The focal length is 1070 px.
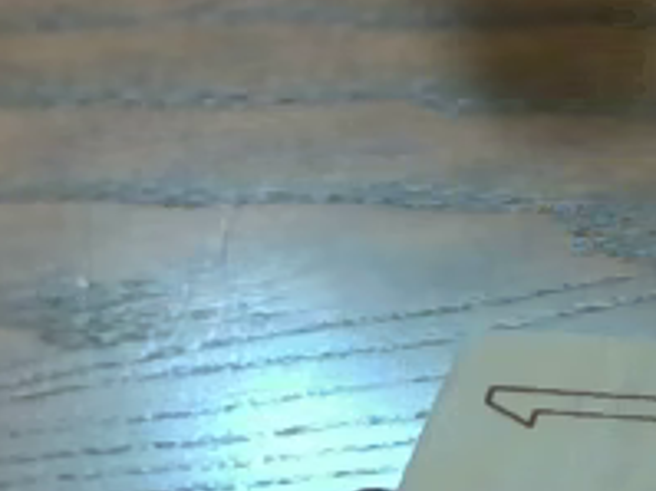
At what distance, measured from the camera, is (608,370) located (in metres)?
0.10

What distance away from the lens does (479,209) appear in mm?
156

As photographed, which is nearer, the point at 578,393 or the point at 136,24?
the point at 578,393

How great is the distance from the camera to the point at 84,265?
169 millimetres

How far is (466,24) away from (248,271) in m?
0.05

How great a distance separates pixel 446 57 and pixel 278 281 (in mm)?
42

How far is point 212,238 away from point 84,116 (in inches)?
0.98

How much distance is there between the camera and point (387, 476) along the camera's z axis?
0.561ft

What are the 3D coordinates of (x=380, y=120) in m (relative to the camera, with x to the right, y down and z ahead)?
(0.008, -0.018, 0.155)

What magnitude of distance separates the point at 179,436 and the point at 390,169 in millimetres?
53

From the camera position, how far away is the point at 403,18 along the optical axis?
0.15m

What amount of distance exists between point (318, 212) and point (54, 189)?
38 millimetres

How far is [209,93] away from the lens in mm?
158

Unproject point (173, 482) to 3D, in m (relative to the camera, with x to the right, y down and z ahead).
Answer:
(-0.022, 0.036, 0.177)

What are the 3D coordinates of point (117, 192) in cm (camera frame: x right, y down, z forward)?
(-2.9, -0.8, 16.5)

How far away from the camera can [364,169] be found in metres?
0.16

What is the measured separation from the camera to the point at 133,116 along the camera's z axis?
0.528ft

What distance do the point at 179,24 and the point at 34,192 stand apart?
0.03m

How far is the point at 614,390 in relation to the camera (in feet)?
0.30
